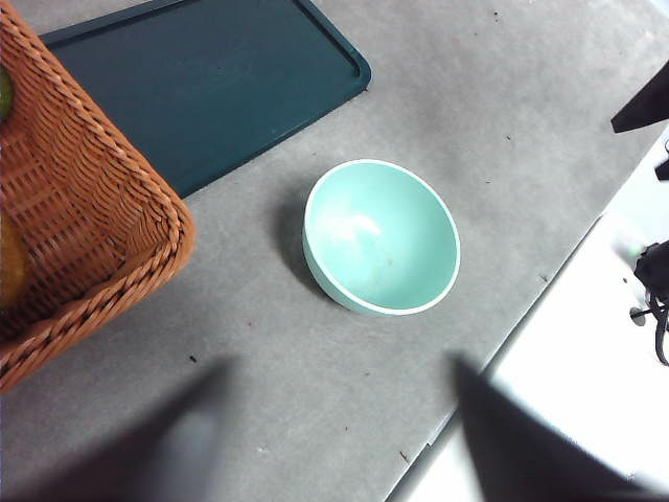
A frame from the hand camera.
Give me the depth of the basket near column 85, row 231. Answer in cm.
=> Roughly 31 centimetres from the viewpoint.
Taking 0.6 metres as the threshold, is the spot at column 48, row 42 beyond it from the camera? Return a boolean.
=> false
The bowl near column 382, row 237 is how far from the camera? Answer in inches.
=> I'd say 16 inches.
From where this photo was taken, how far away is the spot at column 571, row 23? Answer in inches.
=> 26 inches.
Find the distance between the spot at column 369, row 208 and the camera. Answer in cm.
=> 38 centimetres from the camera.
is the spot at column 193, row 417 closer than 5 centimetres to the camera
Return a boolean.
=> false
